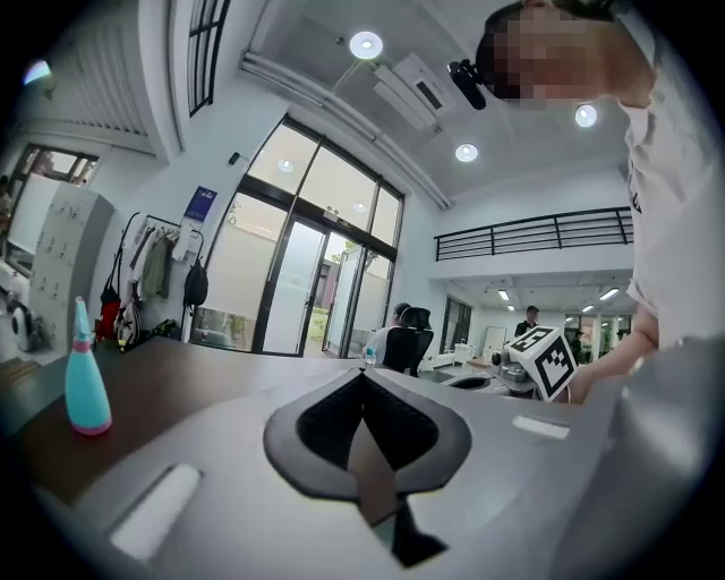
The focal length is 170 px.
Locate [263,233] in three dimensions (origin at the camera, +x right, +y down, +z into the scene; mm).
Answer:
(-1491, -816, 2346)

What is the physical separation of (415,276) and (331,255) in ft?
6.81

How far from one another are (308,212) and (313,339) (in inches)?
92.93

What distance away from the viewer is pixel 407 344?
149.2 cm

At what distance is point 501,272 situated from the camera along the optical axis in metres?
3.07

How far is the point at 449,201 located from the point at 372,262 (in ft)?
10.30

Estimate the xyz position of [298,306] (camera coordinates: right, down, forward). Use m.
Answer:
(-1.025, 0.314, 2.697)

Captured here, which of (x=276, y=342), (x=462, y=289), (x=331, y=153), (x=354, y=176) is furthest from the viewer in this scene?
(x=462, y=289)

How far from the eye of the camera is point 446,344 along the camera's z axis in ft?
18.94

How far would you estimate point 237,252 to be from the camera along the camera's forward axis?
2123 millimetres

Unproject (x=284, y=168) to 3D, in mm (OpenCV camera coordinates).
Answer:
(-1311, -2053, 2457)

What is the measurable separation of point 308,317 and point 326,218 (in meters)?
1.77

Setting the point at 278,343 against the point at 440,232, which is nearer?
the point at 278,343

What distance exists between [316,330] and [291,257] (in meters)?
1.52

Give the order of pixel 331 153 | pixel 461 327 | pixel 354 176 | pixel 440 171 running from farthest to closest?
pixel 461 327
pixel 440 171
pixel 354 176
pixel 331 153

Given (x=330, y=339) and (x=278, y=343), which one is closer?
(x=278, y=343)

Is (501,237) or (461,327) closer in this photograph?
(501,237)

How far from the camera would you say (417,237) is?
4.13 m

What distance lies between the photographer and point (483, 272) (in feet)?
11.15

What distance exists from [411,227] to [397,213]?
58.1 cm

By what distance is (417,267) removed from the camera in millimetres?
4116

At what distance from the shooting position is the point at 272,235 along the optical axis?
95.69 inches

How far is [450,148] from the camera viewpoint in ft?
11.34
